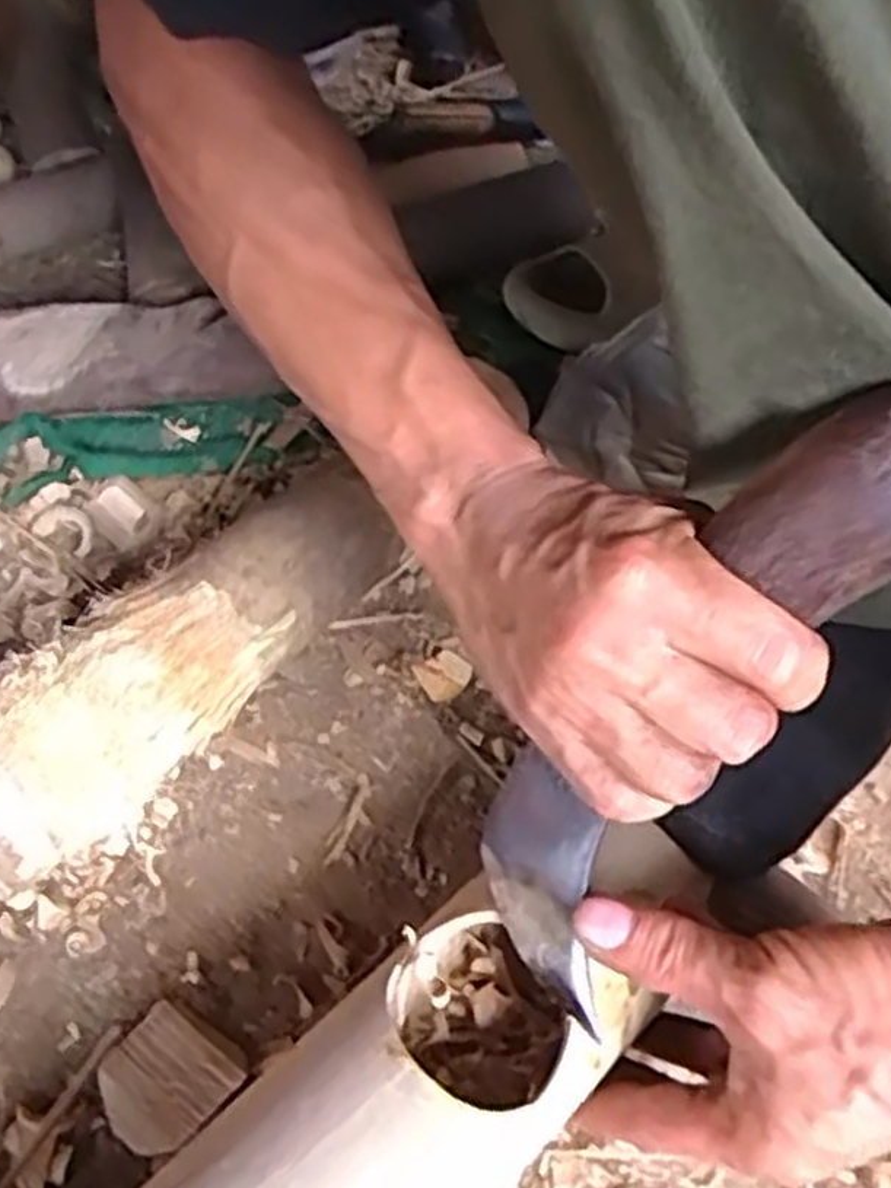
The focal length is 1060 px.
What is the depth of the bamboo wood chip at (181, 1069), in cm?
41.2
